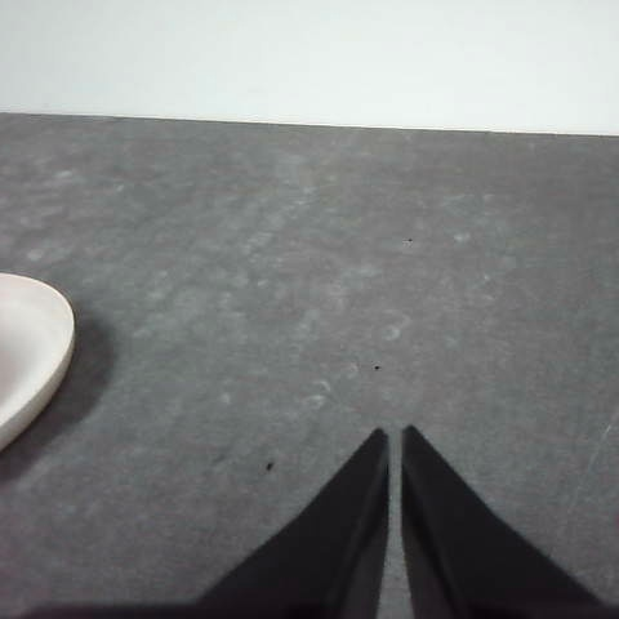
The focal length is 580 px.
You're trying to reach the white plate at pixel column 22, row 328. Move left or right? left
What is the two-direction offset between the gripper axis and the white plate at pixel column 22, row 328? 23.8 cm left; 7.6 cm down
